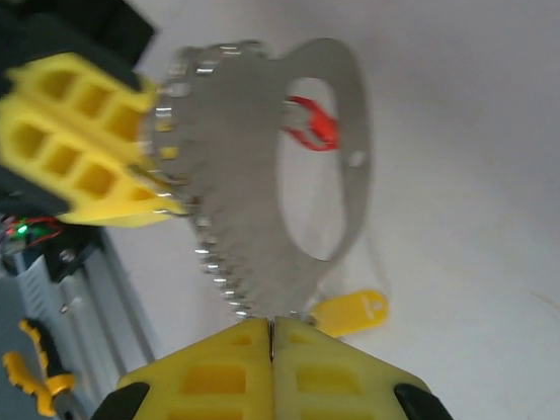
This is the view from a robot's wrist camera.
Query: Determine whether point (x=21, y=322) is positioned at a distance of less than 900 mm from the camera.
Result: yes
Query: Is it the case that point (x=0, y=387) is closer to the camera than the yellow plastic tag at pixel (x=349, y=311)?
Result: no
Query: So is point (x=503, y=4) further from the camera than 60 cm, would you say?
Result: no
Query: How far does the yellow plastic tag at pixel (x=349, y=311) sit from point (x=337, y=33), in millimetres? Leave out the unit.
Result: 217
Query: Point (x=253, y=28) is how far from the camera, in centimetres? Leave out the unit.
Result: 36.7
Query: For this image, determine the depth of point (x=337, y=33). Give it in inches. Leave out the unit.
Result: 12.6
